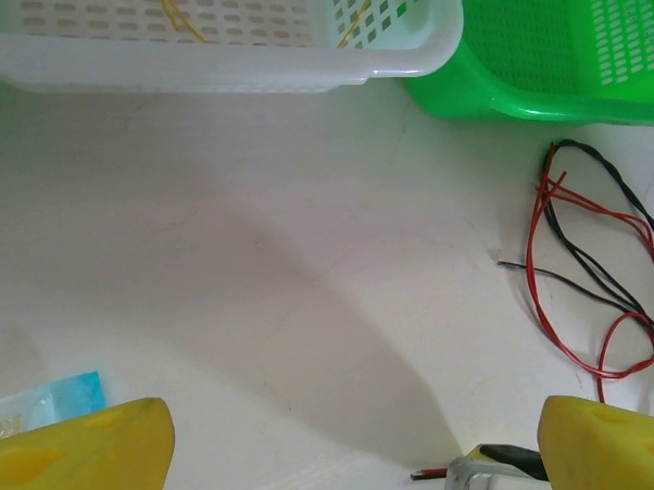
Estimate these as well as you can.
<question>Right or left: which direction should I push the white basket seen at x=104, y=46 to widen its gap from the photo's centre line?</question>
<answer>left</answer>
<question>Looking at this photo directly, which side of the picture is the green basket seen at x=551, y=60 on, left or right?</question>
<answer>right</answer>
